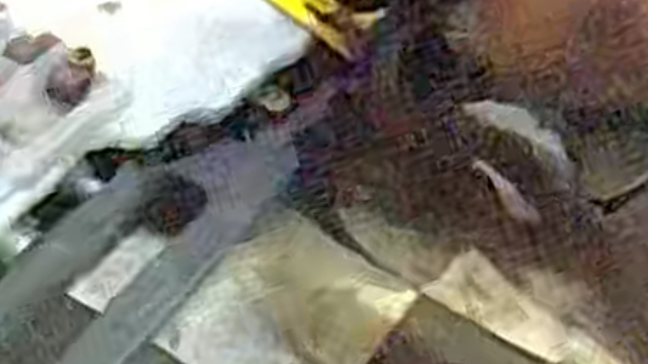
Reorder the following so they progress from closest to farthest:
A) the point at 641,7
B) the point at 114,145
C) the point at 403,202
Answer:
1. the point at 641,7
2. the point at 114,145
3. the point at 403,202

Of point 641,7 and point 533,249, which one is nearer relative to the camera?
point 641,7

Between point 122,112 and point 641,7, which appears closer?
point 641,7

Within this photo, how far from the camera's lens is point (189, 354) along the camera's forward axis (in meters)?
0.498

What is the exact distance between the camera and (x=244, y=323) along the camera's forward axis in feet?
1.679

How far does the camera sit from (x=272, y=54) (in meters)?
0.549

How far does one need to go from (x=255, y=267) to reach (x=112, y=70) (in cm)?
10.1

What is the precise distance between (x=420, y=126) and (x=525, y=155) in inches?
1.85

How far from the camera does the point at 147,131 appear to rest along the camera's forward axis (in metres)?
0.511

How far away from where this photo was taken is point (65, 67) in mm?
508

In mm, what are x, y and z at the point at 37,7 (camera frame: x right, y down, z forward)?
(-125, -76, 550)

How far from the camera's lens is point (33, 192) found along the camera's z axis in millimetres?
481

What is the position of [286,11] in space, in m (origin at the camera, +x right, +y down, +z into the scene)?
(-0.017, -0.077, 0.571)

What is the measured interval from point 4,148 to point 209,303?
0.104 metres

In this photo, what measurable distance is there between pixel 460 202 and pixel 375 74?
0.068 m

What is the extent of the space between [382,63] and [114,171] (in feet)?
0.423

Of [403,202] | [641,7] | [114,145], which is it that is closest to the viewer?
[641,7]

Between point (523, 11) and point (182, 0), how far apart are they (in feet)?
0.717

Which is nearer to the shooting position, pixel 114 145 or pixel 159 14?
pixel 114 145

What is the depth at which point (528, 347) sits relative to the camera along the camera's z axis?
20.77 inches

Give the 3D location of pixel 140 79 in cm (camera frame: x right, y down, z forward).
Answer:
(-7.6, -4.3, 52.4)

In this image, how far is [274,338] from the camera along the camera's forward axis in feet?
1.673

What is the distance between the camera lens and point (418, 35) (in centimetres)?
55.9
